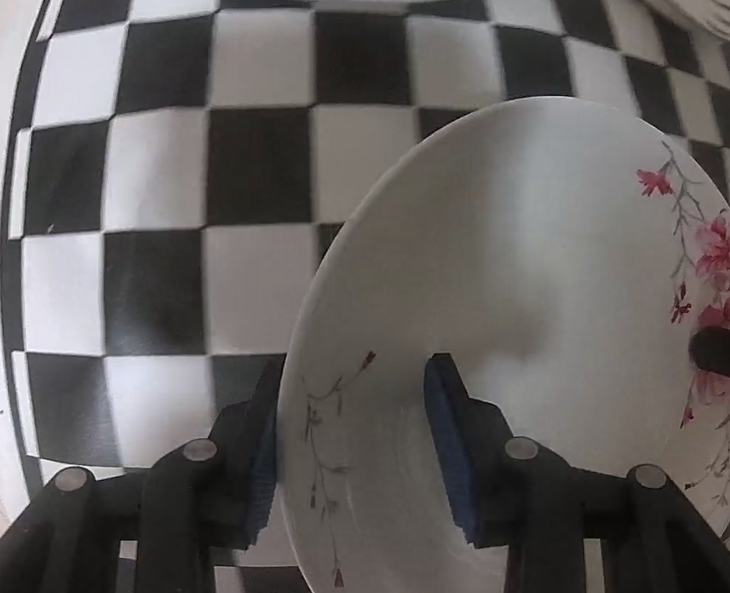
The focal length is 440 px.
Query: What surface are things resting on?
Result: They are on a surface with a black-and-white chequered covering.
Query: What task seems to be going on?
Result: The gripper seems to be grasping or releasing a plate by its rim.
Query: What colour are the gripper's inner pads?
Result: Dark blue
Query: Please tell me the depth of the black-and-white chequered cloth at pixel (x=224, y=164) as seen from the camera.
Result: From the viewpoint of this photo, the black-and-white chequered cloth at pixel (x=224, y=164) is 15.9cm away.
